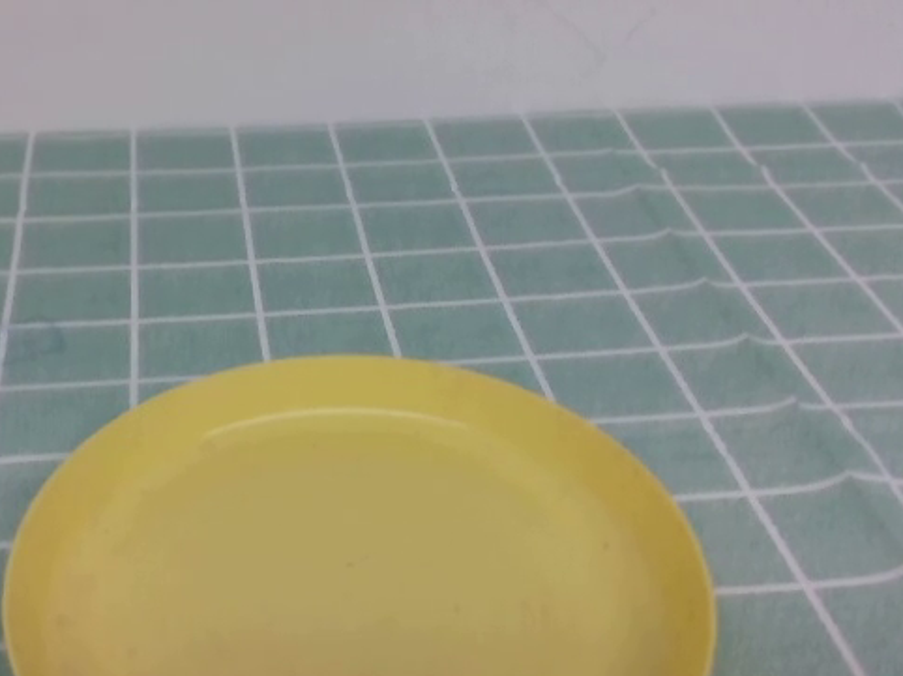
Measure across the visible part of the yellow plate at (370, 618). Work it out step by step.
Physical size ≈ 18.6 cm
Edge pixels: (4, 617), (712, 617)
Size in pixels = 712 - 4 = 708 px
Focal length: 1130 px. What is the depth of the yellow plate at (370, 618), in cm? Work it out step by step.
Distance from the camera = focal length × physical size / size in pixels = 1130 × 18.6 / 708 = 29.7 cm
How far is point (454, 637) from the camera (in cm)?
31.2
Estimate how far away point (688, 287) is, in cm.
44.2
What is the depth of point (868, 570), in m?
0.338
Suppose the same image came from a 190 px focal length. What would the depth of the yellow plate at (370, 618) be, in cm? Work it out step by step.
Distance from the camera = focal length × physical size / size in pixels = 190 × 18.6 / 708 = 5.0 cm
